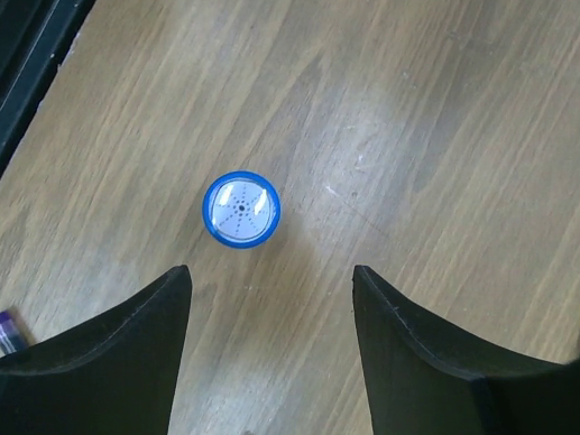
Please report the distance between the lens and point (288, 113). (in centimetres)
about 21.3 centimetres
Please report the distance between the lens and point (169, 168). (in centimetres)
about 21.0 centimetres
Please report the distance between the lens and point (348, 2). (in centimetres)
about 21.4 centimetres
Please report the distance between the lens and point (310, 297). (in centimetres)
about 21.7 centimetres
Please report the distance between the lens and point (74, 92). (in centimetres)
about 20.5 centimetres
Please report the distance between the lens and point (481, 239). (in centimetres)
about 22.3 centimetres
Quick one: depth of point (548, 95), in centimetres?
about 22.3 centimetres
